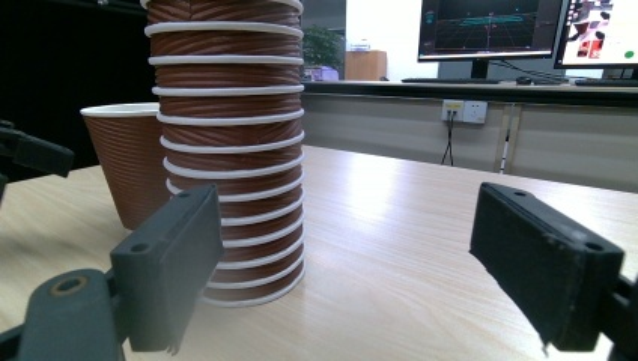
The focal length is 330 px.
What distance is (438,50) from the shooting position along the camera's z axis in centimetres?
167.4

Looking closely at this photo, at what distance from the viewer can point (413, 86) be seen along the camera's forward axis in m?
1.410

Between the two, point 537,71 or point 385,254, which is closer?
point 385,254

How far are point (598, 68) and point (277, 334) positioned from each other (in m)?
1.738

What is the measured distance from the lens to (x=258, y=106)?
6.68 inches

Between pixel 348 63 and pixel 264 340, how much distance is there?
4627 millimetres

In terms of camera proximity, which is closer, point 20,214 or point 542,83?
point 20,214

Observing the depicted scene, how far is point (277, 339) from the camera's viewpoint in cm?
17.5

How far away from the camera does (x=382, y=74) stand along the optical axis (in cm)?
427.9

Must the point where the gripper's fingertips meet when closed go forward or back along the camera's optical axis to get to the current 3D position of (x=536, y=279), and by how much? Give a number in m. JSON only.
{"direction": "back", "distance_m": 0.038}

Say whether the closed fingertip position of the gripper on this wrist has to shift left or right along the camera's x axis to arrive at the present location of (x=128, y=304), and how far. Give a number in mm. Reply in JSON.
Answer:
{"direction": "left", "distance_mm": 47}

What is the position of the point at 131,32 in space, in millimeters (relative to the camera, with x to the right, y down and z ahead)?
(-689, -544, 1197)

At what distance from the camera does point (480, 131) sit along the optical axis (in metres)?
1.358

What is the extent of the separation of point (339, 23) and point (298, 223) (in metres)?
4.722

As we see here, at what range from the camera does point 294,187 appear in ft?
0.645

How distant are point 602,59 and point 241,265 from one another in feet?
5.695

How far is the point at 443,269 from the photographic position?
237 mm

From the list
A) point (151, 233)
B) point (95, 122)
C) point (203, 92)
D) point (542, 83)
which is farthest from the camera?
point (542, 83)

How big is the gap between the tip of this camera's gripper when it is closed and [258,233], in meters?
0.091

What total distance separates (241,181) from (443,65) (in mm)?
1973

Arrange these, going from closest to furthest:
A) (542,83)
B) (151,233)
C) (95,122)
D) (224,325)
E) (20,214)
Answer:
(151,233) → (224,325) → (95,122) → (20,214) → (542,83)

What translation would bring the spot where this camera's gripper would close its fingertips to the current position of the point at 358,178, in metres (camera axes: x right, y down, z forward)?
(0.047, -0.009, 0.340)

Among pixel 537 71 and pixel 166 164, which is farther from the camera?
pixel 537 71

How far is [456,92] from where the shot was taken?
1.319 meters

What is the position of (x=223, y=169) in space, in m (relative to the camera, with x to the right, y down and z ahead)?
(-0.050, -0.006, 0.173)

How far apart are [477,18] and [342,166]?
1473mm

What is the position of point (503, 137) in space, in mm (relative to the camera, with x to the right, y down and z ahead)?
(749, -171, 1318)
